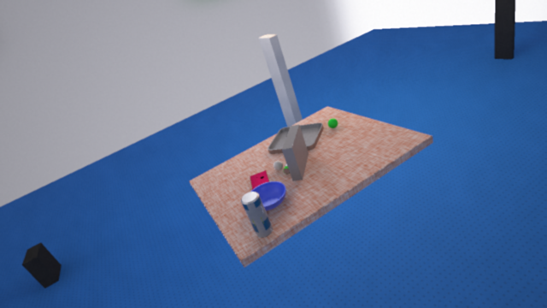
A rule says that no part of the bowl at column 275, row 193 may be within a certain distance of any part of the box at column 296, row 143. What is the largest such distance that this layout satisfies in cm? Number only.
5.8
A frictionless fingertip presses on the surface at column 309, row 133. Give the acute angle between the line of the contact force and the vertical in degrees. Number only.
0
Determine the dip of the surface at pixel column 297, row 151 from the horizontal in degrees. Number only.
89
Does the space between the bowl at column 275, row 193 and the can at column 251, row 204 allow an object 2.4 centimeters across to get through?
yes
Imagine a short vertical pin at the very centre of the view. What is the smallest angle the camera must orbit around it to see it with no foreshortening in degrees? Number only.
27
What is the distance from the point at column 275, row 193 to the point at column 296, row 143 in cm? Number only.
18.8
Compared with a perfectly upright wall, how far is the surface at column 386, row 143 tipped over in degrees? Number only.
90
